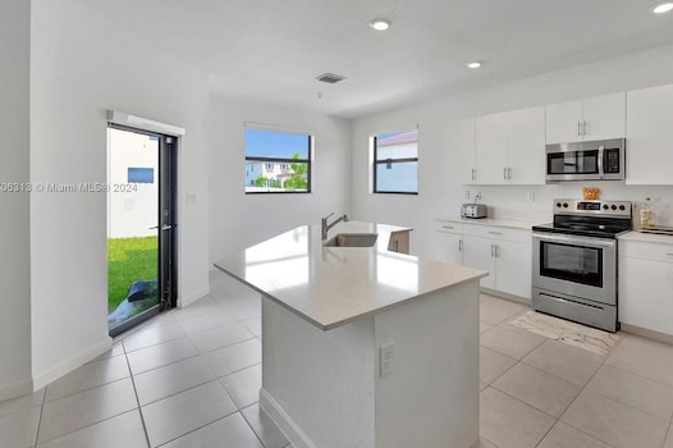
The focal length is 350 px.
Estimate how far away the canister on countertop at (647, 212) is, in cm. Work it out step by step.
Endpoints: (646, 197), (647, 227)
Real span: about 29.3 cm
Apparent span = sqrt((647 - 646)^2 + (227 - 197)^2) = 30 px
Depth = focal length * real span / apparent span = 350 * 29.3 / 30 = 341.8 cm
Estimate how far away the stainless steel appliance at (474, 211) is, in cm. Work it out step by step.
Endpoints: (460, 211), (488, 211)
Real span: about 36.3 cm
Apparent span = 488 - 460 = 28 px
Depth = focal length * real span / apparent span = 350 * 36.3 / 28 = 453.7 cm
